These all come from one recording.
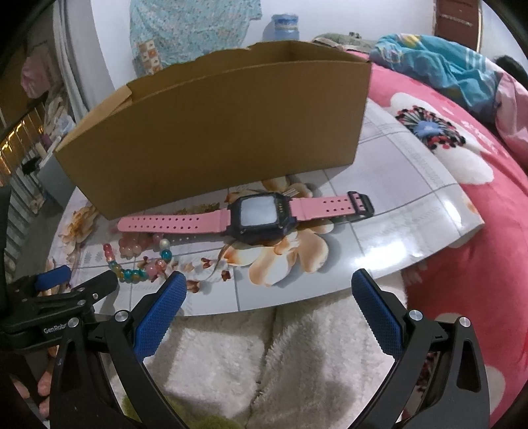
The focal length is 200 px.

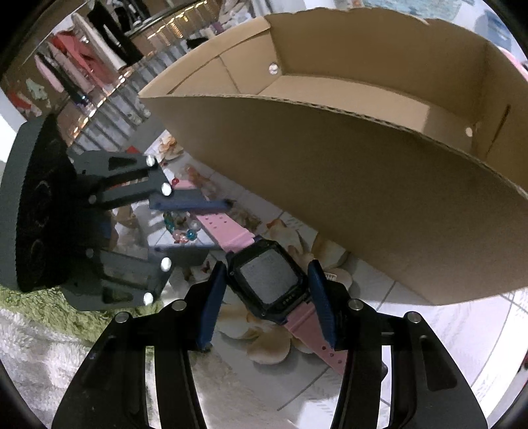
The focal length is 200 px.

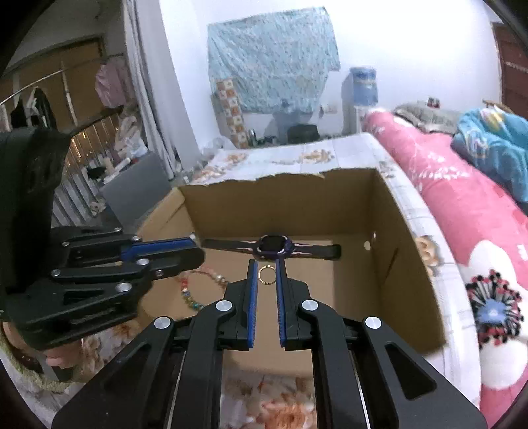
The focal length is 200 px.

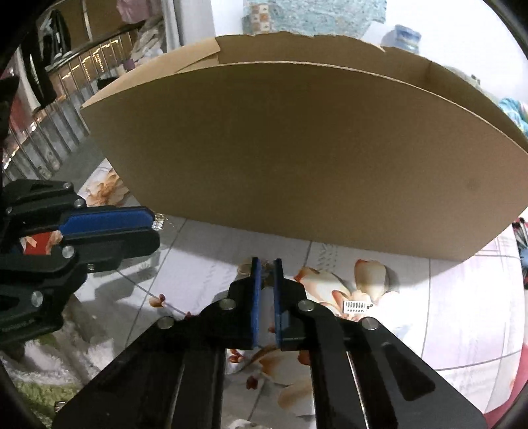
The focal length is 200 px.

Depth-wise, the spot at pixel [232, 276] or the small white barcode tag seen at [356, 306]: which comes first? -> the small white barcode tag seen at [356, 306]
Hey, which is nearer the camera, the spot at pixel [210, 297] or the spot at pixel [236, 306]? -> the spot at pixel [236, 306]
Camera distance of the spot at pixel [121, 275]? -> roughly 140 millimeters
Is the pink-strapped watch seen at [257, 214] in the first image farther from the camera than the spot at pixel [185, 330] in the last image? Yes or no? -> yes
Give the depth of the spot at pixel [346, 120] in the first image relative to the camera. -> roughly 173 millimeters
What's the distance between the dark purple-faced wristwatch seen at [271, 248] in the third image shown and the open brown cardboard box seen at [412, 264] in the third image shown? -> roughly 199 millimeters
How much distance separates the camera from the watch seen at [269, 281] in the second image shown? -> roughly 118 millimeters
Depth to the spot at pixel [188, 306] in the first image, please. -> roughly 146 millimeters
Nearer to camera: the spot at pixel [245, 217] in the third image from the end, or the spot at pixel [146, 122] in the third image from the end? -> the spot at pixel [245, 217] in the third image from the end
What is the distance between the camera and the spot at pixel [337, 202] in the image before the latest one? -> roughly 272 millimeters
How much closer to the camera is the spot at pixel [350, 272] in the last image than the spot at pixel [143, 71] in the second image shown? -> 1506 millimeters
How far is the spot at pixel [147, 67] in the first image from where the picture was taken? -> roughly 1309 millimeters
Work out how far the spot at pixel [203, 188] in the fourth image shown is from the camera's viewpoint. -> roughly 128 millimeters
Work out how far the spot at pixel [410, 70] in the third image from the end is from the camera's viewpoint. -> roughly 153 millimeters
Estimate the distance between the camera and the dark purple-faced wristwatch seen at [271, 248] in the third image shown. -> roughly 296 millimeters
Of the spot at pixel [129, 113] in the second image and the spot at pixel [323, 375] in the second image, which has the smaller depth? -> the spot at pixel [323, 375] in the second image
